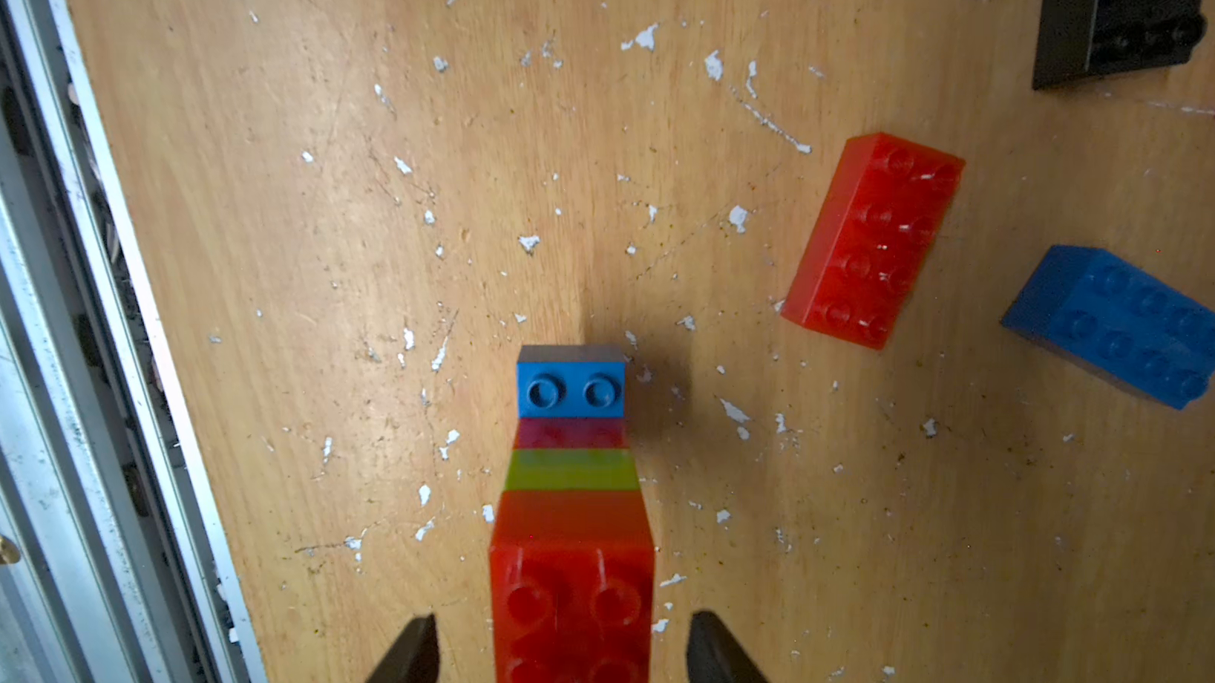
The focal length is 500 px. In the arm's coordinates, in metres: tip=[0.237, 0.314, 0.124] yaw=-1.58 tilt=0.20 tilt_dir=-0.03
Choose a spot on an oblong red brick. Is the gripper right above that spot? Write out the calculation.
Oblong red brick: pixel (572, 612)
Spot straight below the gripper: (552, 643)
Gap right in the image ≈ 0.004 m
Gap up in the image ≈ 0.007 m
Image right, in the arm's axes = (cos(yaw), sin(yaw)) = (cos(-1.58), sin(-1.58)) = (-0.009, -1.000)
Image up, in the arm's axes = (-sin(yaw), cos(yaw)) = (1.000, -0.009)
Move = gap right × image right + gap up × image up = 0.004 × (-0.009, -1.000) + 0.007 × (1.000, -0.009) = (0.007, -0.004) m
Goal = tip + move = (0.237, 0.314) + (0.007, -0.004) = (0.244, 0.310) m
Length of the move = √(0.007² + (-0.004)²) = 0.008 m
Lined up (within 0.02 m)? 0.008 < 0.02, so yes
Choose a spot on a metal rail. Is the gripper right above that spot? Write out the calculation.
Metal rail: pixel (59, 304)
Spot straight below the gripper: (552, 643)
Gap right in the image ≈ -0.207 m
Gap up in the image ≈ 0.038 m
Image right, in the arm's axes = (cos(yaw), sin(yaw)) = (cos(-1.58), sin(-1.58)) = (-0.009, -1.000)
Image up, in the arm's axes = (-sin(yaw), cos(yaw)) = (1.000, -0.009)
Move = gap right × image right + gap up × image up = -0.207 × (-0.009, -1.000) + 0.038 × (1.000, -0.009) = (0.040, 0.207) m
Goal = tip + move = (0.237, 0.314) + (0.040, 0.207) = (0.277, 0.521) m
Length of the move = √(0.040² + 0.207²) = 0.211 m
Lined up (within 0.02 m)? 0.211 ≥ 0.02, so no
